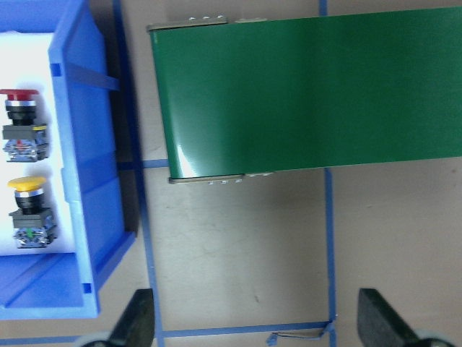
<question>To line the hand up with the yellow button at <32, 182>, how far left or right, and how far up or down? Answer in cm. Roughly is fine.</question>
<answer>23 left / 3 up</answer>
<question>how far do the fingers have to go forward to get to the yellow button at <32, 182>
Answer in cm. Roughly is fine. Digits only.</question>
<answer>21</answer>
